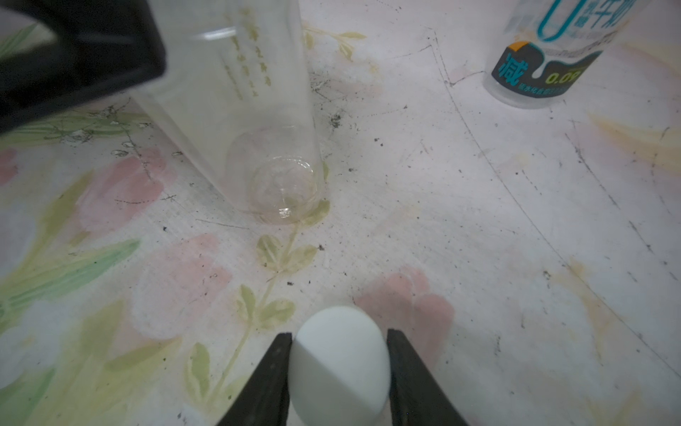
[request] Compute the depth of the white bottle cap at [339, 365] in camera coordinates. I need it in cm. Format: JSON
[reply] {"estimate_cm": 8.6}
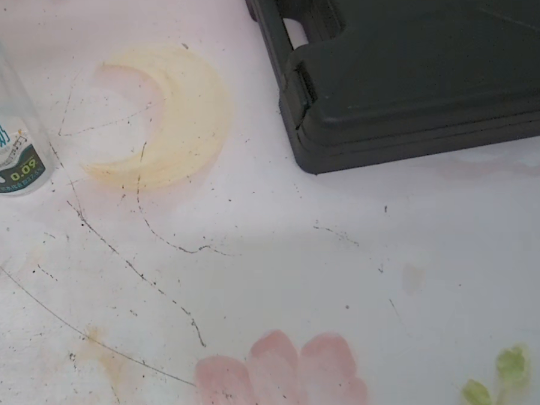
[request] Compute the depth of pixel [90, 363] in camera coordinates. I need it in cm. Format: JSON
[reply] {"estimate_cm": 25.0}
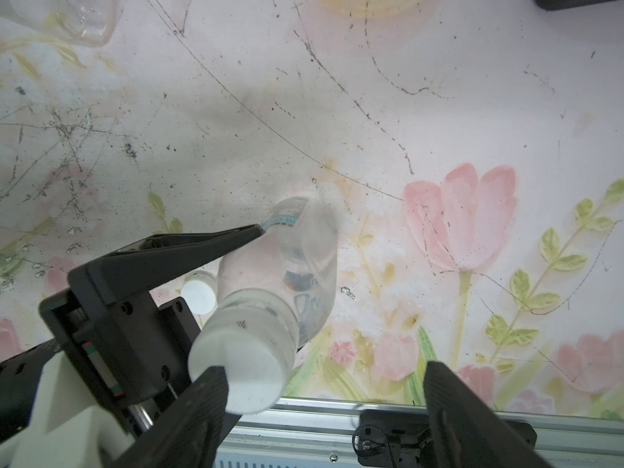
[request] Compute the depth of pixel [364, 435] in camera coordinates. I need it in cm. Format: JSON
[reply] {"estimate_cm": 32.4}
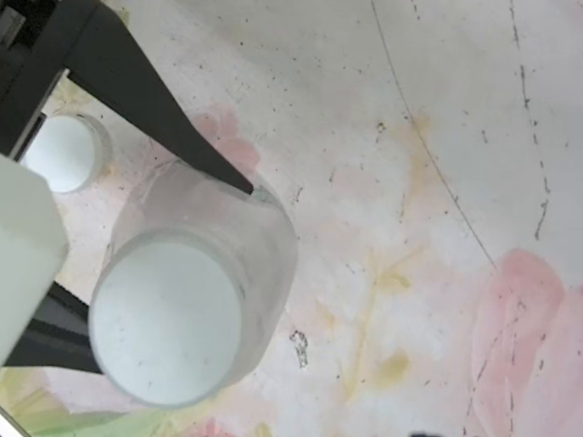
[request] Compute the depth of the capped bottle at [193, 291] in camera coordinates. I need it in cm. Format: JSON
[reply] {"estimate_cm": 13.7}
